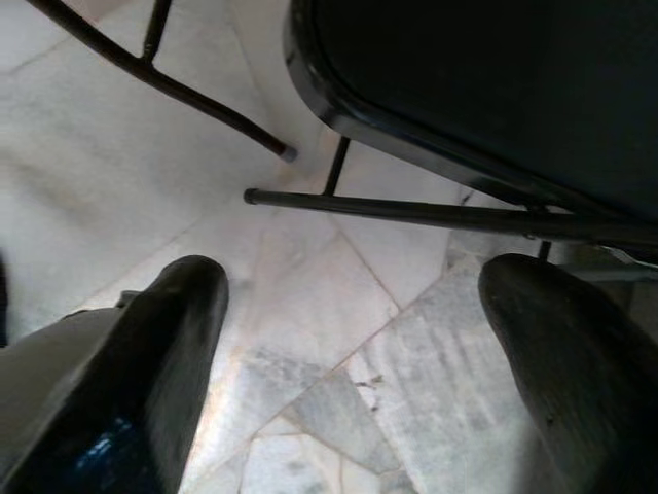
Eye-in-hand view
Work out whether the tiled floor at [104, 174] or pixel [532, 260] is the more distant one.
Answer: The tiled floor at [104, 174]
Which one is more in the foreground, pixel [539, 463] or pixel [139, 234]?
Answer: Pixel [139, 234]
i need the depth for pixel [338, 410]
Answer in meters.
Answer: 0.650 m
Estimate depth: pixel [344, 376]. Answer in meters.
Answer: 0.652 m
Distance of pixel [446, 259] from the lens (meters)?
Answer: 0.680 m
